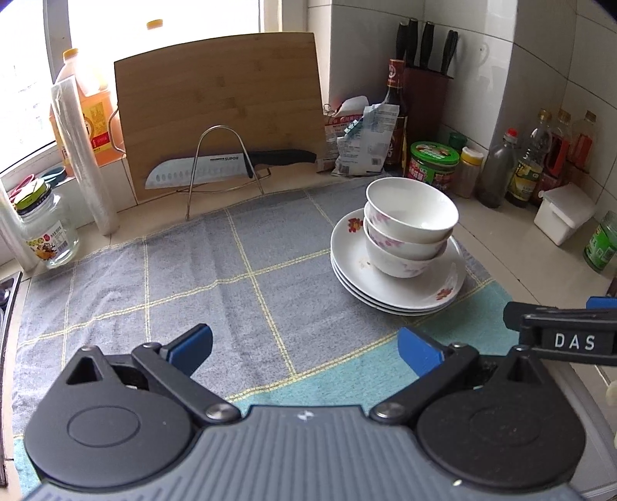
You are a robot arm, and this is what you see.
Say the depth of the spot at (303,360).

27.7 centimeters

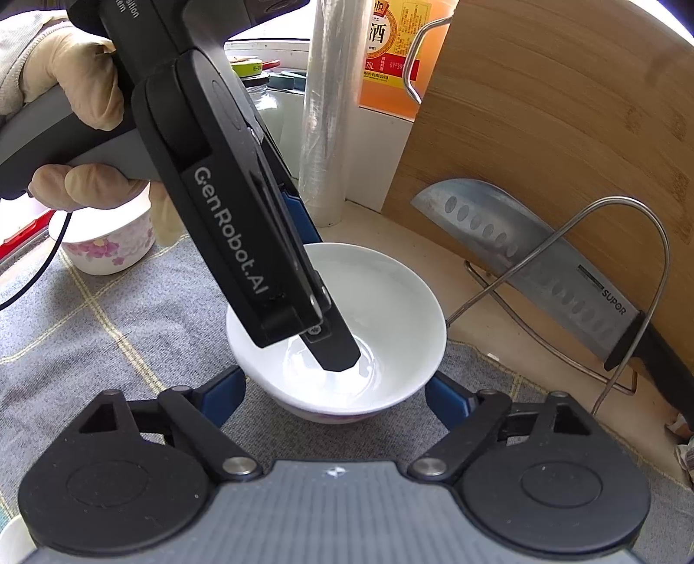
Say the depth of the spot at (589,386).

20.0 centimeters

